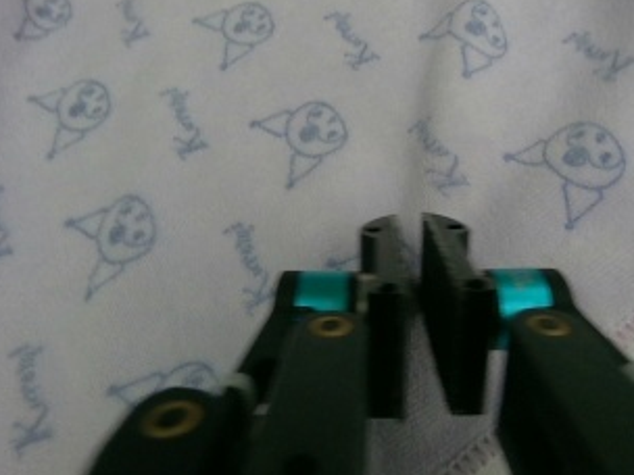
Point x=205, y=30 has a depth from the camera of 170 mm.
Point x=5, y=440 has a depth from the camera of 131 mm.
Point x=464, y=465 has a depth from the camera of 94 mm.
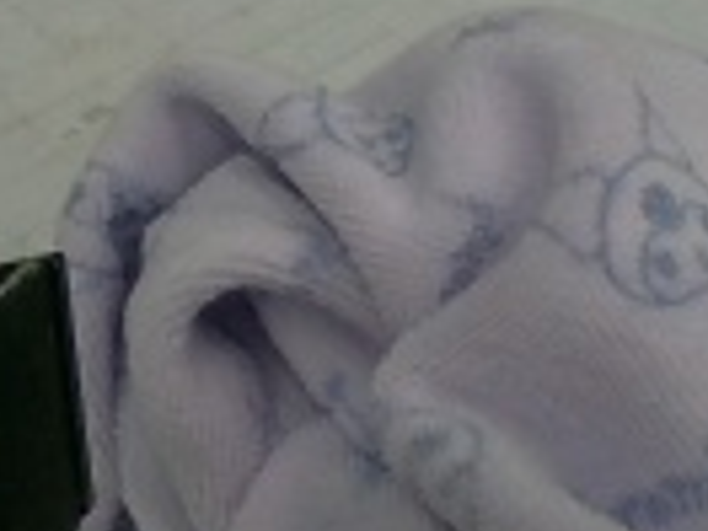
Point x=8, y=40 has a depth from the camera of 339 mm.
Point x=410, y=281 has a depth from the camera of 131 mm.
Point x=50, y=345 has a depth from the camera of 94 mm.
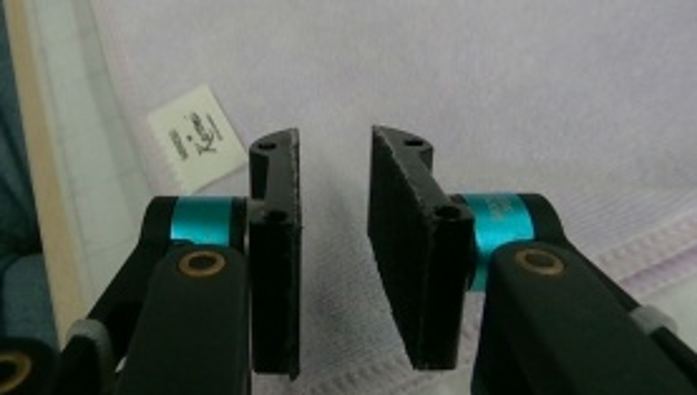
Point x=162, y=358 has a depth from the camera of 53 mm.
Point x=235, y=3 has a depth from the camera of 167 mm.
Point x=602, y=134 has a depth from the camera of 143 mm.
